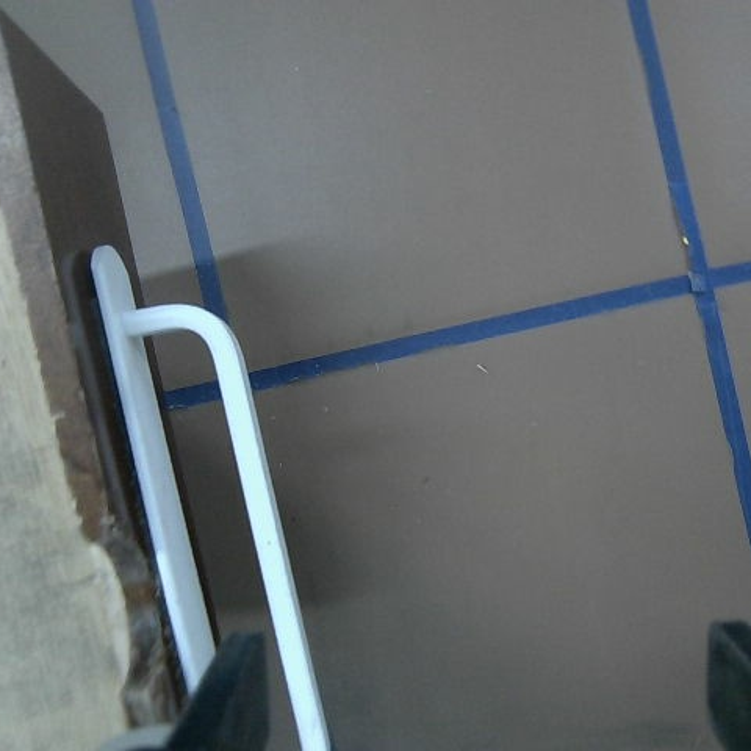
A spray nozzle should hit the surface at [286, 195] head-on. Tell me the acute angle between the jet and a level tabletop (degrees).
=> 90 deg
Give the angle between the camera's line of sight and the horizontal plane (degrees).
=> 85 deg
